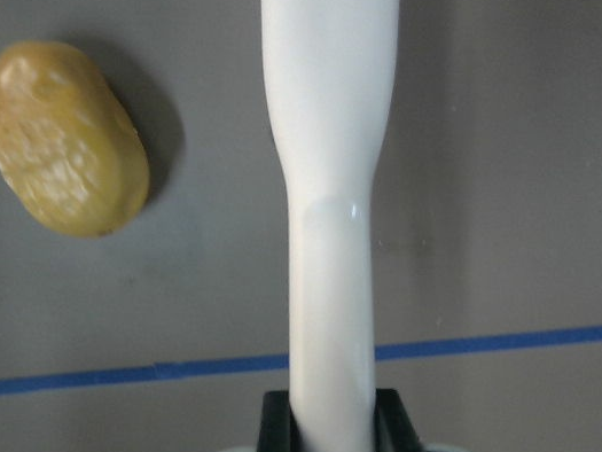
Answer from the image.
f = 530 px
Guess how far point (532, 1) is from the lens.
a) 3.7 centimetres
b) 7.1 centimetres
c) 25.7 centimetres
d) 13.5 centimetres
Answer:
c)
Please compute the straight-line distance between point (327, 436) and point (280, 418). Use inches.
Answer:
0.6 inches.
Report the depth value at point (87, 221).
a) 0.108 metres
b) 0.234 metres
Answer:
b)
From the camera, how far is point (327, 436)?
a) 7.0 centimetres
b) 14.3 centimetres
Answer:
b)
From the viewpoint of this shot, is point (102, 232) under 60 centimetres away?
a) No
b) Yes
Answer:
b)
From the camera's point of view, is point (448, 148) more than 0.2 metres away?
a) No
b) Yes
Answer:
b)
